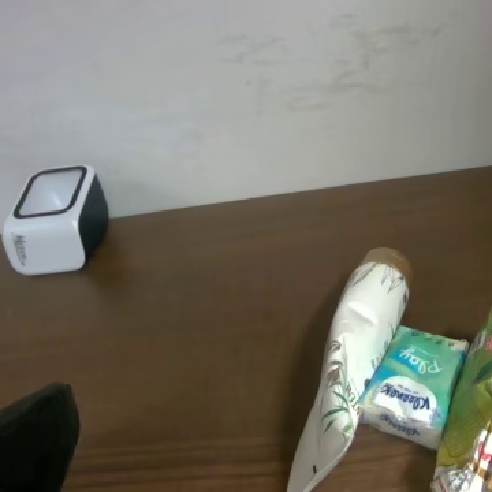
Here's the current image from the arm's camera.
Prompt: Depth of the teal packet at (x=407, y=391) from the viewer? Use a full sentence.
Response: The depth of the teal packet at (x=407, y=391) is 267 mm.

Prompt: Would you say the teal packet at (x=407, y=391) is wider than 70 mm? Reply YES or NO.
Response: NO.

